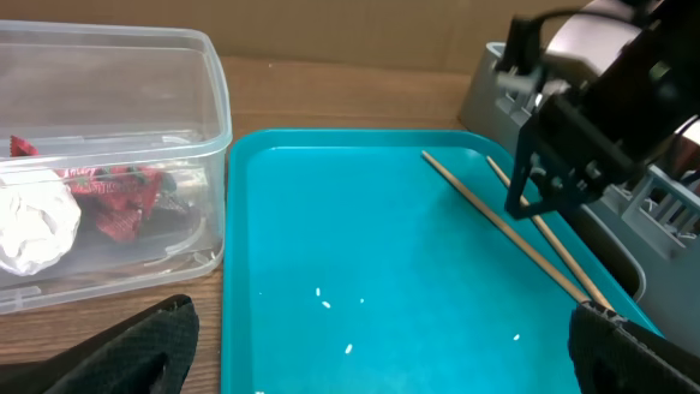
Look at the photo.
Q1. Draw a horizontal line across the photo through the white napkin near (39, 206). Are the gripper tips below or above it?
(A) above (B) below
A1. B

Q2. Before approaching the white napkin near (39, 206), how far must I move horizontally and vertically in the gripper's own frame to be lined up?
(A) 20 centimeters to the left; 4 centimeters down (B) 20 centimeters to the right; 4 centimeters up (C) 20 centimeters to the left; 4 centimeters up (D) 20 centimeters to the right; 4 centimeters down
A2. A

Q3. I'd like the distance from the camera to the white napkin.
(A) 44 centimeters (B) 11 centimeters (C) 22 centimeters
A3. C

